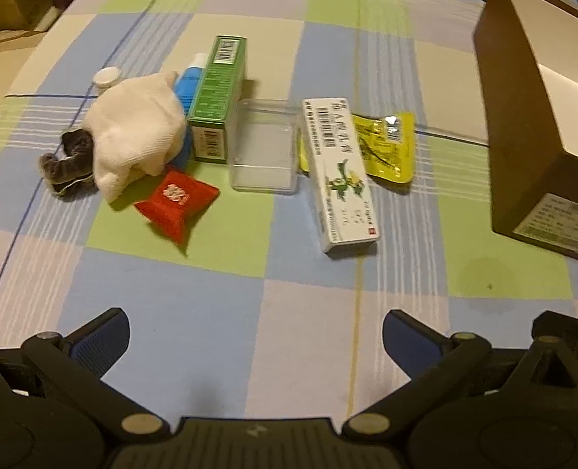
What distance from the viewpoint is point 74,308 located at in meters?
0.259

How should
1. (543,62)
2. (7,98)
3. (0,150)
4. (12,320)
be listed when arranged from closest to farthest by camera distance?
(12,320)
(0,150)
(7,98)
(543,62)

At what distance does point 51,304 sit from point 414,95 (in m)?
0.410

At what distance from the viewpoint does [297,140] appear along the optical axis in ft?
1.154

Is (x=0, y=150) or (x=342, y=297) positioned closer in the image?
(x=342, y=297)

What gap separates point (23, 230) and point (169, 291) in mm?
152

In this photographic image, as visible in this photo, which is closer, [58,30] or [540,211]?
[540,211]

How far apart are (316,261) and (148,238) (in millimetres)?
133

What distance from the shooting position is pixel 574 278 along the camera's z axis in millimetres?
307

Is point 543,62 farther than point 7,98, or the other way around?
point 543,62

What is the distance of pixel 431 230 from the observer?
32.0 cm

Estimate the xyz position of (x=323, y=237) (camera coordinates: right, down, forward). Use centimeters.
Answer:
(2.6, 0.3, 29.3)

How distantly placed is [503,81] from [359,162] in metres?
0.209

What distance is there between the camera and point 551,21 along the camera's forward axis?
399 mm

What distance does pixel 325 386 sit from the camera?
0.252 meters

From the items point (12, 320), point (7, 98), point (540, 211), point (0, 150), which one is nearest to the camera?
point (12, 320)

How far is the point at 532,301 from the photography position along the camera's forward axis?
293 mm

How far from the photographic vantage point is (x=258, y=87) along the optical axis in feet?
1.254

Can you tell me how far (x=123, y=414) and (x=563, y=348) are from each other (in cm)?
10.2

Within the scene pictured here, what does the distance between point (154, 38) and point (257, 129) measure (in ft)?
0.667

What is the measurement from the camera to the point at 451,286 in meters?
0.296

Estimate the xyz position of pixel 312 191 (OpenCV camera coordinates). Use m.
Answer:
(0.019, -0.035, 0.310)

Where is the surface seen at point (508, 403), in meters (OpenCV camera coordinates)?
(0.043, 0.033, 0.062)
